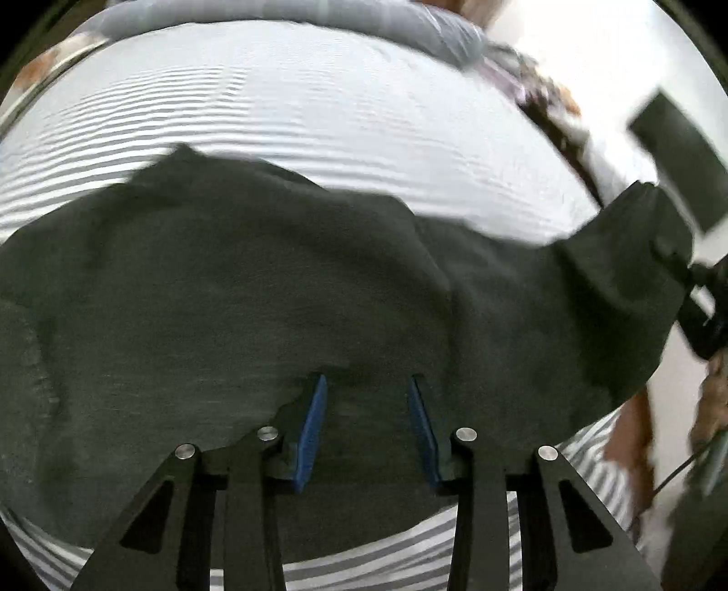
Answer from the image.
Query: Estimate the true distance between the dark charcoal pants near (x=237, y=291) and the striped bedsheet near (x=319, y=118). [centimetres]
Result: 20.4 centimeters.
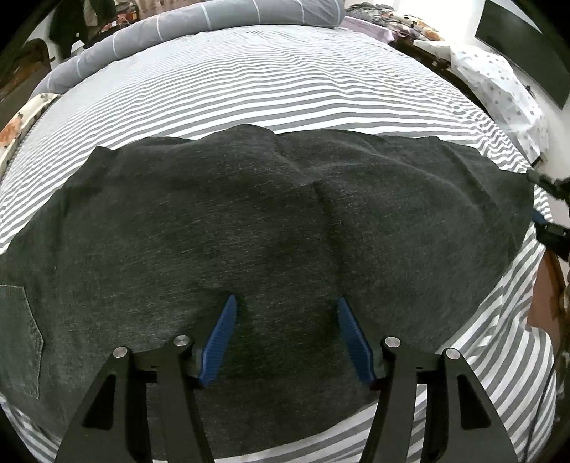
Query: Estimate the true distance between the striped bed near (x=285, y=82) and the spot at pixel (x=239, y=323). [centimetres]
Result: 28.8 centimeters.
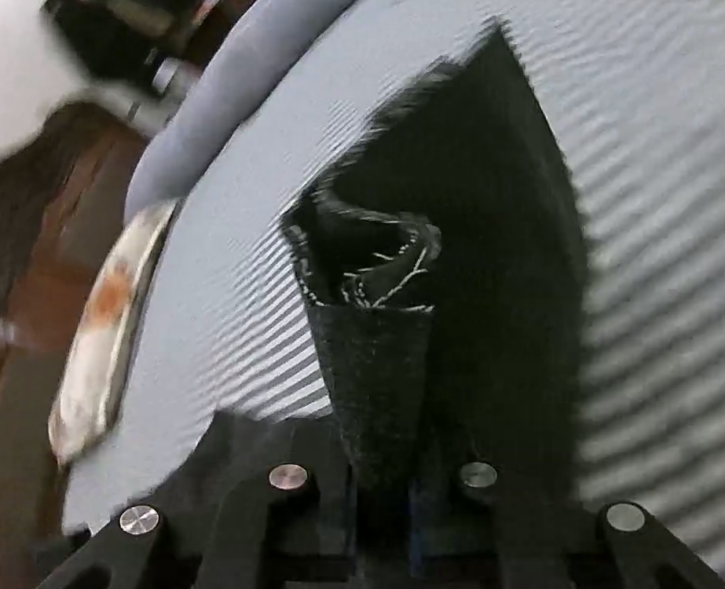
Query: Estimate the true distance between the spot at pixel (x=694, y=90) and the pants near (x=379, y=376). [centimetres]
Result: 27.2 centimeters.
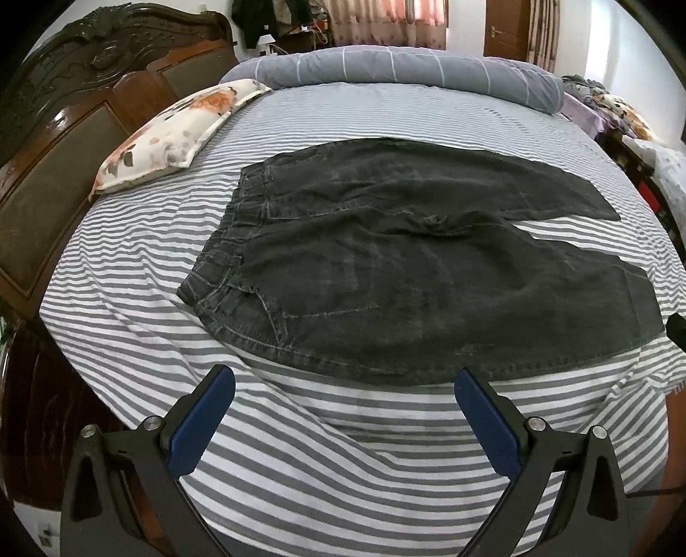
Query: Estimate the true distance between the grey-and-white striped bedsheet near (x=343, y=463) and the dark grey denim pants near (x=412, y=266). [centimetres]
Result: 22.9 centimeters.
